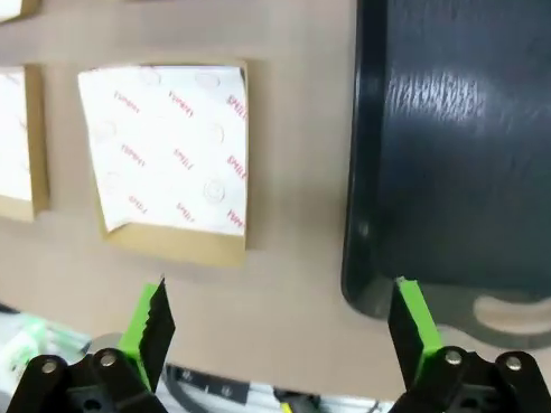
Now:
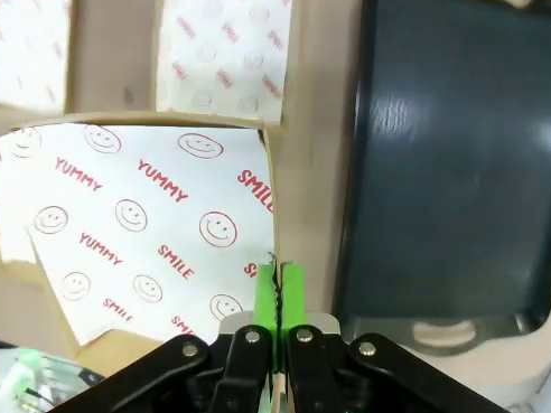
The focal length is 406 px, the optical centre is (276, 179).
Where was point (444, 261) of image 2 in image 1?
[520, 194]
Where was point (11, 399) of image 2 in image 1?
[8, 369]
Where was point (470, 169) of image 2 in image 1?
[547, 45]
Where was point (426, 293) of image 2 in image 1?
[494, 248]
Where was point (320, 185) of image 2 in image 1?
[323, 67]
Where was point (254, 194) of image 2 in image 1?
moved
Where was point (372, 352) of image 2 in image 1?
on the gripper
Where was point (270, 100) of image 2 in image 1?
out of view
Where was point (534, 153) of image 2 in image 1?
out of view
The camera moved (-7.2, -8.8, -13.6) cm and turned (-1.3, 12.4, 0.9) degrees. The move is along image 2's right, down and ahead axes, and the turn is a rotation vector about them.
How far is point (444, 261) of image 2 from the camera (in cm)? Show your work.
Match in image 1: (520, 194)
Lens distortion: too large to triangulate
Estimated depth ≈ 41.7 cm
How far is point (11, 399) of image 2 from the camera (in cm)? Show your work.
Match in image 1: (8, 369)
Lens distortion: too large to triangulate
Estimated depth ≈ 59.4 cm
